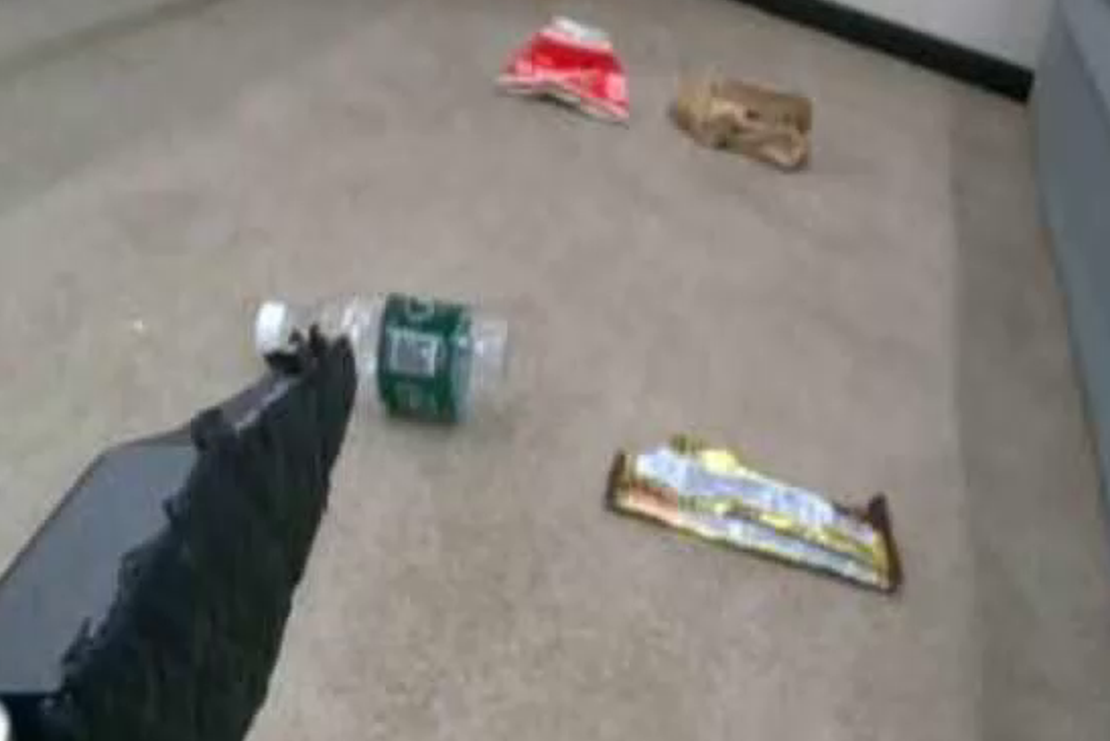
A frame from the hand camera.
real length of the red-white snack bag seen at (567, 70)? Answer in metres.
0.14 meters.
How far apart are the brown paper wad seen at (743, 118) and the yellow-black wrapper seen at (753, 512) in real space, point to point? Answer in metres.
0.63 meters.
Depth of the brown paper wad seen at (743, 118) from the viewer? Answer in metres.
1.26 meters.
